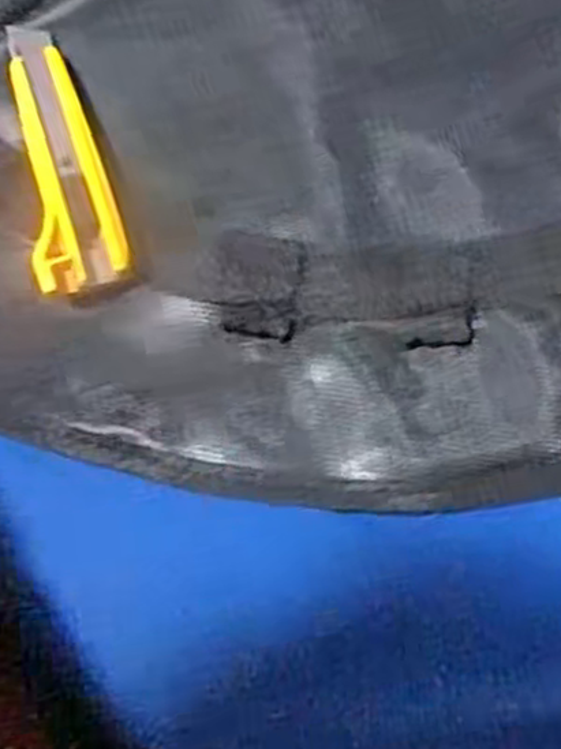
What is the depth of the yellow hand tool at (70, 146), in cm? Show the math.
Opposite edges: (46, 31), (78, 297)
Real size across the view ≈ 12.8 cm
Apparent size = √((78 − 46)² + (297 − 31)²) = 268 px
Focal length ≈ 960 px
Depth = focal length × real size ÷ apparent size = 960 × 12.8 ÷ 268 = 45.9 cm
